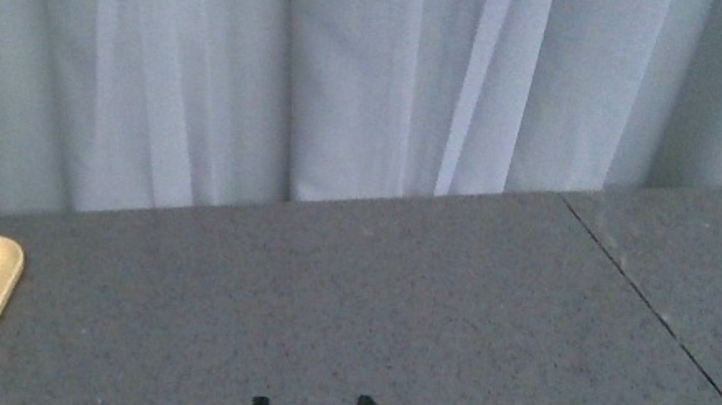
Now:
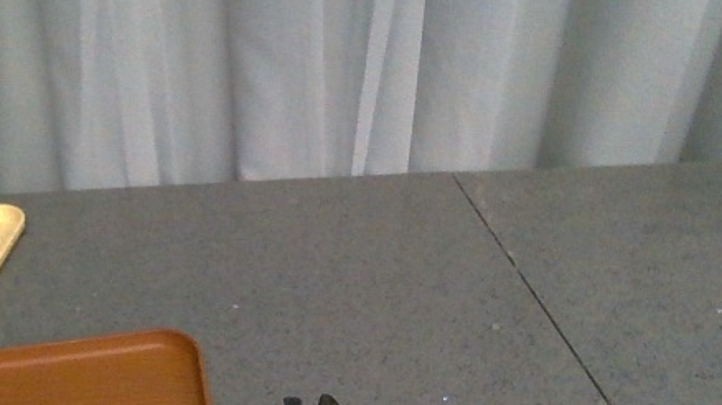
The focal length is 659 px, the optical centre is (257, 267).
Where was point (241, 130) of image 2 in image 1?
[299, 140]
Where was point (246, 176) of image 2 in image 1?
[301, 195]
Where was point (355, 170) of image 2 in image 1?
[439, 189]
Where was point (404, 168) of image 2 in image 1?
[500, 187]
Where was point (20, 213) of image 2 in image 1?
[17, 249]
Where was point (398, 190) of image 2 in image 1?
[494, 216]
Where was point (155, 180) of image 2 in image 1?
[188, 199]
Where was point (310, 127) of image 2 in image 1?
[390, 138]
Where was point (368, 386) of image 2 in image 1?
out of view
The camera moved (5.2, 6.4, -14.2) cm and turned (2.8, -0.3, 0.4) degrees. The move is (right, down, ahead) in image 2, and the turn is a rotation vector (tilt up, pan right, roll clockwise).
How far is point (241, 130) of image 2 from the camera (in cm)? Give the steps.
Same point in image 1: (299, 140)
Lens distortion: small
Without the rotation = (299, 140) rotated by (-2.8, 0.3, -0.4) degrees = (301, 173)
Disparity in x = 301 - 241 = 60 px
Pixels from centre = 301 - 257 = 44 px
Depth = (focal length × move right - pixels from centre × move ahead) / disparity = (659 × 5.2 - 44 × (-14.2)) / 60 = (3426.8 - (-624.8)) / 60 = 4051.6 / 60 = 67.5 cm
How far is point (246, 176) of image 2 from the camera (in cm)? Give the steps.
Same point in image 1: (301, 195)
Lens distortion: small
Without the rotation = (301, 195) rotated by (-2.8, 0.3, -0.4) degrees = (304, 227)
Disparity in x = 304 - 246 = 58 px
Pixels from centre = 304 - 257 = 47 px
Depth = (focal length × move right - pixels from centre × move ahead) / disparity = (659 × 5.2 - 47 × (-14.2)) / 58 = (3426.8 - (-667.4)) / 58 = 4094.2 / 58 = 70.6 cm
